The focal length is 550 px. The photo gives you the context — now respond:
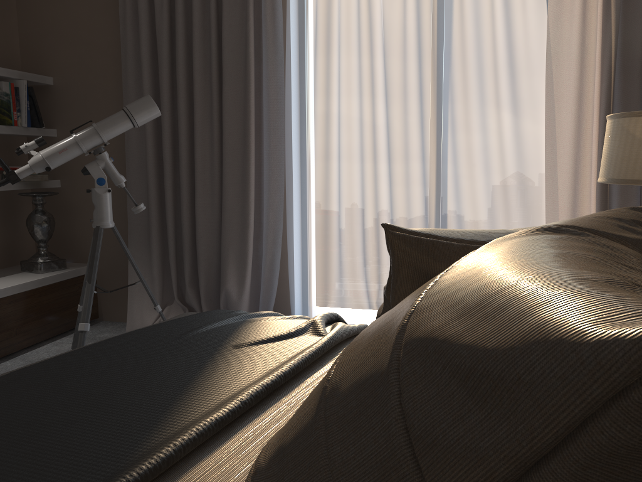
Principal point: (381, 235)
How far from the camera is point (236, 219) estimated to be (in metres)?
3.18

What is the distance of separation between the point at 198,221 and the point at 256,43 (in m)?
1.08

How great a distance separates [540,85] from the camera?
295 cm

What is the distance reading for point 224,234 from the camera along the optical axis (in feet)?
10.4

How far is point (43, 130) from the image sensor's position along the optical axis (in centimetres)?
347

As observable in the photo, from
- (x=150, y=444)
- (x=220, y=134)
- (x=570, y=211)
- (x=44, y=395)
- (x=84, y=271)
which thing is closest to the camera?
(x=150, y=444)

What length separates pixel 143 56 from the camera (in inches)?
127

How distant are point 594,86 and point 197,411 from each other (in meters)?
2.57

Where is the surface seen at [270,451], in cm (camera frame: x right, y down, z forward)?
(-11, 22, 55)

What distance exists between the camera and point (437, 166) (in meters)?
3.07

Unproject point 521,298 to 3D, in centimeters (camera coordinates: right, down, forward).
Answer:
(9, 4, 36)

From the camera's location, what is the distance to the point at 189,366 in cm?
120

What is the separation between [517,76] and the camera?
9.66 feet

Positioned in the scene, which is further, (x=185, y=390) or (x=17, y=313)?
(x=17, y=313)

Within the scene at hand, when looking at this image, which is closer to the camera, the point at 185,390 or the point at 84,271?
the point at 185,390

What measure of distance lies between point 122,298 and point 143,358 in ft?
8.76

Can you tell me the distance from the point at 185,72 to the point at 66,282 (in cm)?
149

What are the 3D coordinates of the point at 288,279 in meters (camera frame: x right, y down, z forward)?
(-0.58, 0.27, 3.41)

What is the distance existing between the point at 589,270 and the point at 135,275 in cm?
346

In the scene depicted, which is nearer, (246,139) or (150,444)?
(150,444)

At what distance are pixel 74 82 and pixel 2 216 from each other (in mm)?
954

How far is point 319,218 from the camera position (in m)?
3.23

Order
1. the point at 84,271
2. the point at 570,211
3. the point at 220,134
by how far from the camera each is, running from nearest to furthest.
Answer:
the point at 570,211 → the point at 220,134 → the point at 84,271
